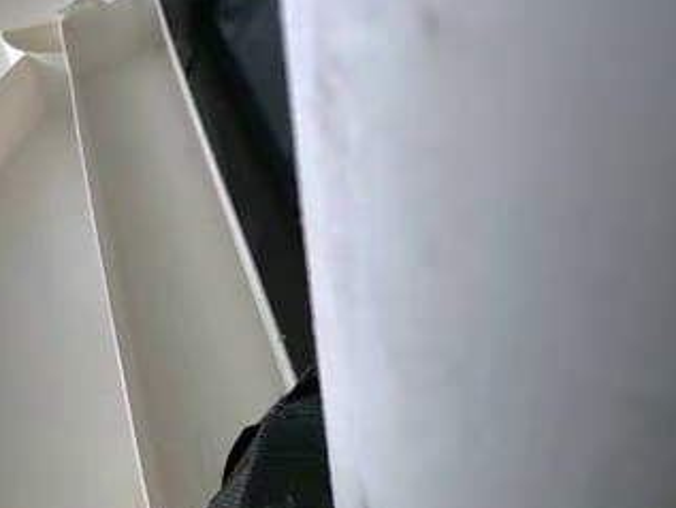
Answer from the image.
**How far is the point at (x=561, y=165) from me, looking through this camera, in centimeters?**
I'd estimate 6.0 centimeters.

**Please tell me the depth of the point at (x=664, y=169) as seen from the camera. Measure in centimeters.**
5.8 centimeters, roughly.

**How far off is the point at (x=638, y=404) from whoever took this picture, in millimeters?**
It's roughly 59 millimeters from the lens.

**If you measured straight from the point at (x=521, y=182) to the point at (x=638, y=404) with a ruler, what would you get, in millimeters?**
18 millimeters or so.

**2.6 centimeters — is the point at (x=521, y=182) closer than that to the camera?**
No.

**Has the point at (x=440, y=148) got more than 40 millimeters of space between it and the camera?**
Yes.

